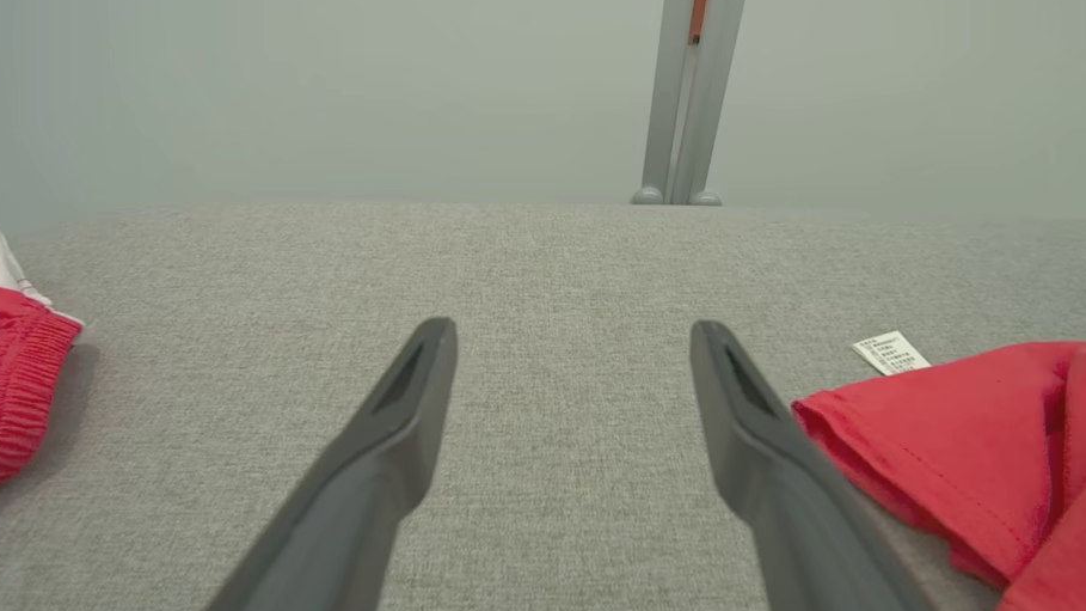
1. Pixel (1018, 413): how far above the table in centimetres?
2.2
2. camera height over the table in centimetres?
16.7
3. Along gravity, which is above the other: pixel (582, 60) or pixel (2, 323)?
pixel (2, 323)
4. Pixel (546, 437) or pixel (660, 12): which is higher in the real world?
pixel (660, 12)
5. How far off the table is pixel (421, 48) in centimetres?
1.5
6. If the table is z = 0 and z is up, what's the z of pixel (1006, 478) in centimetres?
1.7
